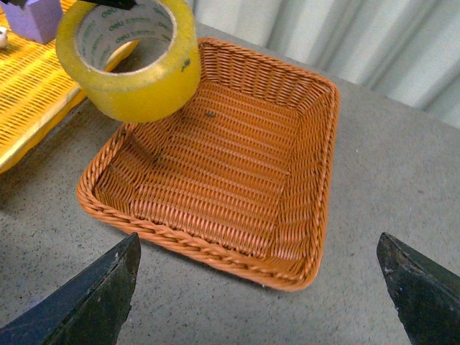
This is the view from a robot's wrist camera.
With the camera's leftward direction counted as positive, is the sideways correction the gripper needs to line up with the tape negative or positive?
positive
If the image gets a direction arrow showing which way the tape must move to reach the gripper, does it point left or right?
right
